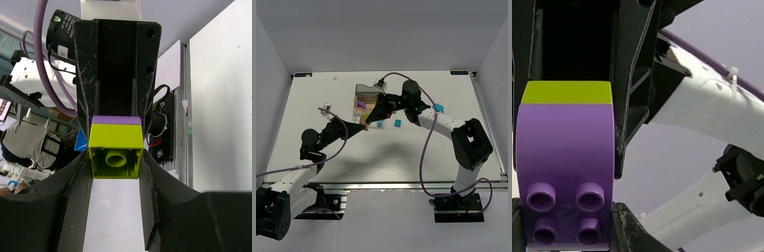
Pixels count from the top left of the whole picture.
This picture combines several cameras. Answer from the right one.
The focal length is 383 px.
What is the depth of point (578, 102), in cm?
13.2
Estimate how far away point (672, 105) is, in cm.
33.8
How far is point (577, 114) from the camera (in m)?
0.127
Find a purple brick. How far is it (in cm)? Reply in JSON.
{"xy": [564, 158], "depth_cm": 12.5}
